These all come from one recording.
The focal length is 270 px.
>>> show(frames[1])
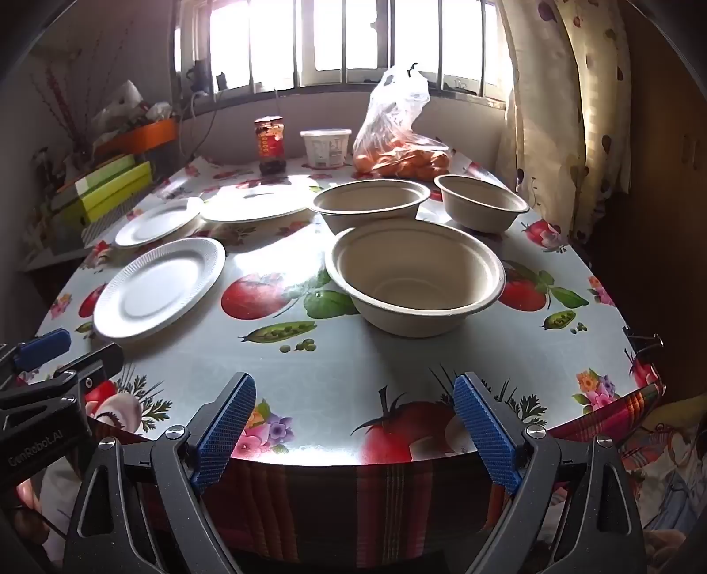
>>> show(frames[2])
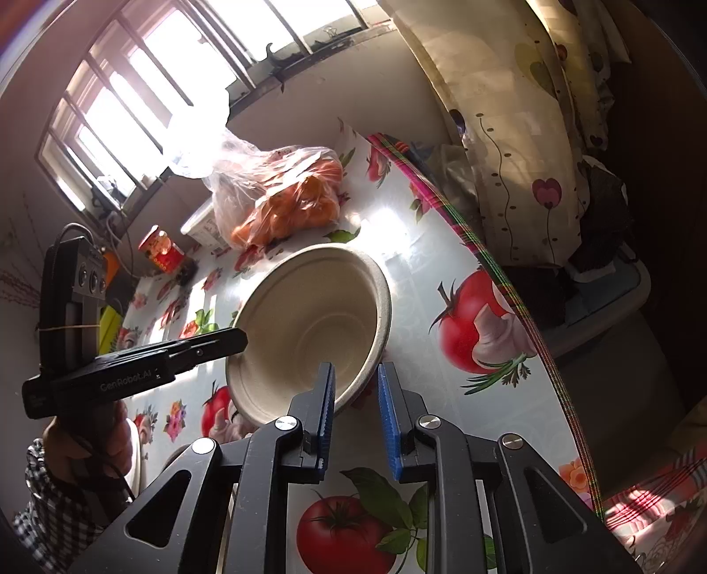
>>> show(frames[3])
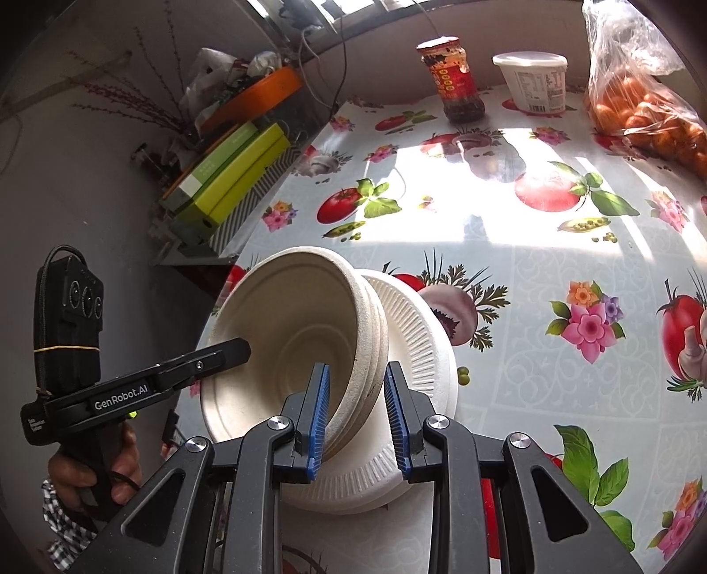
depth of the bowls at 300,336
approximately 18.9 cm

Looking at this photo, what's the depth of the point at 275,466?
approximately 6.5 cm

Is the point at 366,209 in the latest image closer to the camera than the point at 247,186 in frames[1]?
yep

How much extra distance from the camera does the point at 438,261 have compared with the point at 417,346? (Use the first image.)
approximately 4.6 cm

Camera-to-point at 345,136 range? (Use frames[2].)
approximately 44.1 cm

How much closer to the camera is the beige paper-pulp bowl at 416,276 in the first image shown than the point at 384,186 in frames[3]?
7.2 cm

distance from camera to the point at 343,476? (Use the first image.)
approximately 11.6 cm

